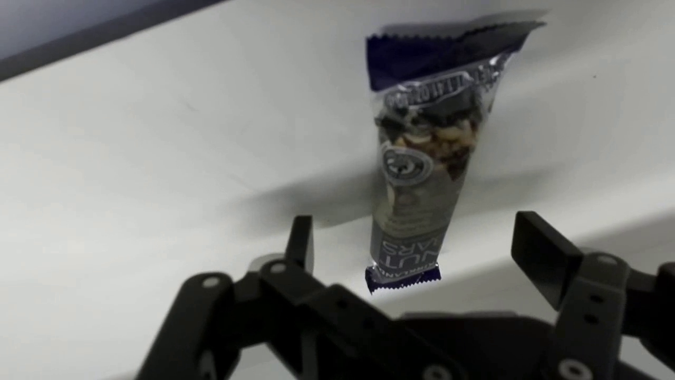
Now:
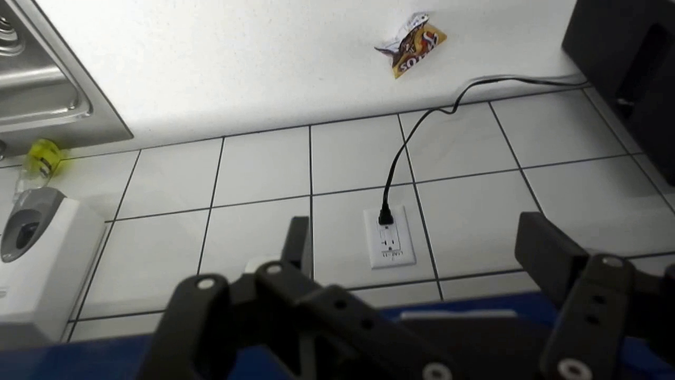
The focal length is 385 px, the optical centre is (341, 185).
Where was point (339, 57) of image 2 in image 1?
out of view
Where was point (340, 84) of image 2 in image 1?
out of view
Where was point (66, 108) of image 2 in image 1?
out of view
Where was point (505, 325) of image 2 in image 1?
on the gripper
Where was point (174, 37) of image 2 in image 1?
out of view
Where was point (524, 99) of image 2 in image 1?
out of view
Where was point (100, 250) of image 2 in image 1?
out of view
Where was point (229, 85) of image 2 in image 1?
out of view
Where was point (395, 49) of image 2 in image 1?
out of view
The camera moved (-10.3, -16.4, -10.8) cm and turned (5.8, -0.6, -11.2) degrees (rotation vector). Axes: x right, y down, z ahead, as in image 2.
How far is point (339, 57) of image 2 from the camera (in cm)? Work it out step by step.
Same point in image 1: out of view, so can't triangulate
Depth ≈ 75.4 cm
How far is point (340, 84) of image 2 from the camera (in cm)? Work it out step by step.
Same point in image 1: out of view, so can't triangulate
Depth ≈ 80.4 cm
